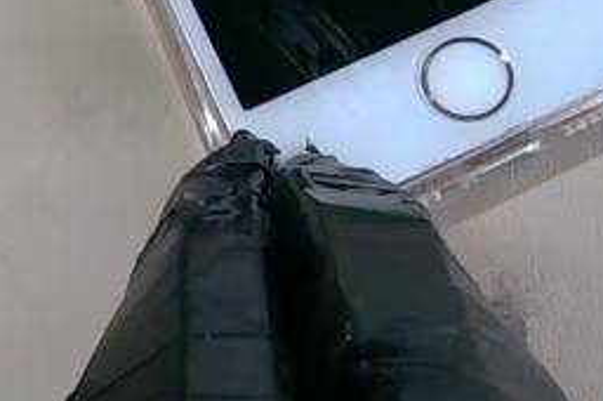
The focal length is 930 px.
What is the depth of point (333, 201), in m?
0.082
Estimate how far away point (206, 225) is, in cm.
7.8
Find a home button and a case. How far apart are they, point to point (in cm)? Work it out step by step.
Home button: pixel (469, 74), depth ≈ 10.7 cm
Case: pixel (552, 145), depth ≈ 10.5 cm
Gap across the image ≈ 1.2 cm
Depth gap = 10.7 - 10.5 = 0.2 cm
Distance = sqrt(gap across the image^2 + depth gap^2) = sqrt(1.2^2 + 0.2^2) = 1.2 cm
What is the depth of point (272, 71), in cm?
11.1
